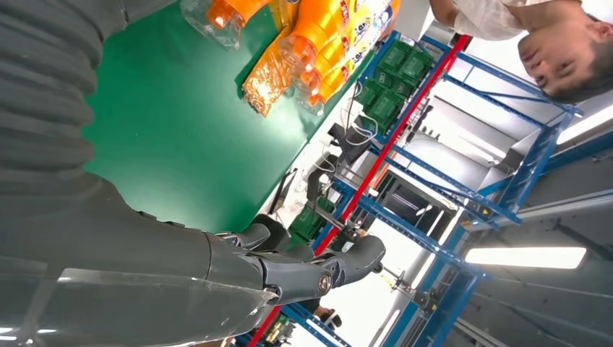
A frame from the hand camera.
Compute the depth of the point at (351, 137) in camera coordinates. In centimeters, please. 94.1 cm
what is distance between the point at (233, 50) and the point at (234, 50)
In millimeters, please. 4 mm
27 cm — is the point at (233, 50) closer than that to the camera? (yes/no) no
